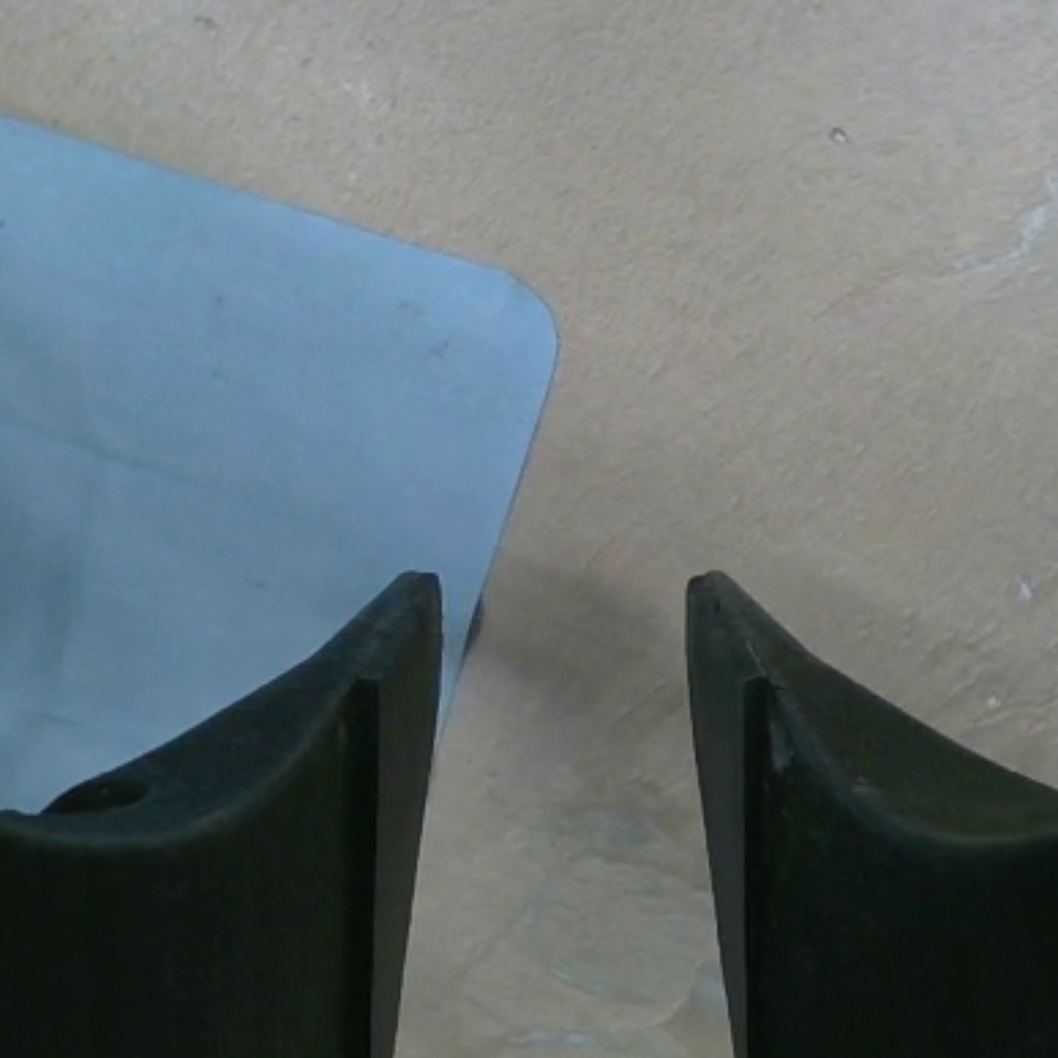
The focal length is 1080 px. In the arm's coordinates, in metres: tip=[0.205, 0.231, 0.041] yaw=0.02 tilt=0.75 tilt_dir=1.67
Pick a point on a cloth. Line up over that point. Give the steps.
Cloth: pixel (118, 492)
Going straight down, the gripper lands at: (578, 548)
Error right in the picture ≈ -0.079 m
Error up in the picture ≈ 0.010 m
Picture right, in the arm's axes = (cos(yaw), sin(yaw)) = (cos(0.02), sin(0.02)) = (1.000, 0.020)
Picture up, in the arm's axes = (-sin(yaw), cos(yaw)) = (-0.020, 1.000)
Move = error right × picture right + error up × picture up = -0.079 × (1.000, 0.020) + 0.010 × (-0.020, 1.000) = (-0.079, 0.008) m
Goal = tip + move = (0.205, 0.231) + (-0.079, 0.008) = (0.126, 0.239) m
Length of the move = √((-0.079)² + 0.008²) = 0.079 m
Already lined up (within 0.02 m)? 0.079 ≥ 0.02, so no
